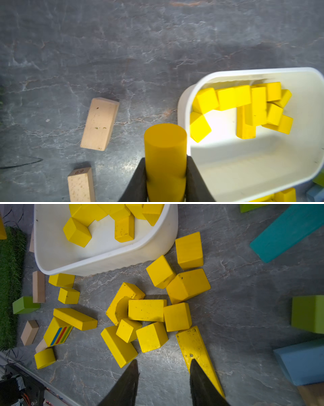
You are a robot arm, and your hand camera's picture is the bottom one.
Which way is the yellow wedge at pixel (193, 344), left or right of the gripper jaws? right
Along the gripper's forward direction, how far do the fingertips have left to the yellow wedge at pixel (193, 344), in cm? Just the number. 4.4
